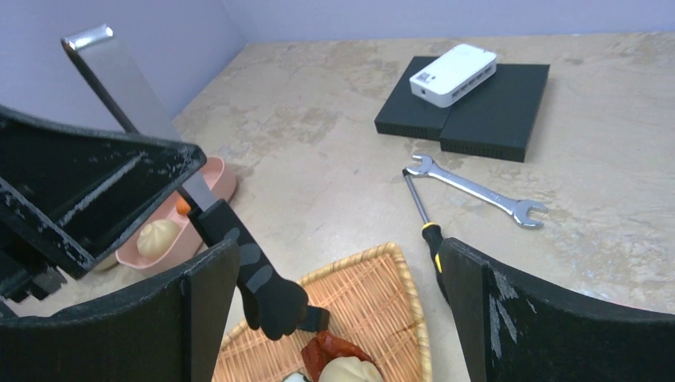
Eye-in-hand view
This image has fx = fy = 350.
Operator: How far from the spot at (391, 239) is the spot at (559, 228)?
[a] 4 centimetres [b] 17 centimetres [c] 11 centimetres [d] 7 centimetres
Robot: b
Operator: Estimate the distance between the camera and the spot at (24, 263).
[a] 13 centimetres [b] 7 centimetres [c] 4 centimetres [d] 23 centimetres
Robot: a
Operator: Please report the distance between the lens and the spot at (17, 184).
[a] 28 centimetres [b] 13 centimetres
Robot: b
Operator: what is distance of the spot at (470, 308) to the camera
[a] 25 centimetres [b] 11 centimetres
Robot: b
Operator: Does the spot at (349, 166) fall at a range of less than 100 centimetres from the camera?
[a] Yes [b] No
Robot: a
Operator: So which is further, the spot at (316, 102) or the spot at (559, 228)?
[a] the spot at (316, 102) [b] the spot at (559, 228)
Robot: a
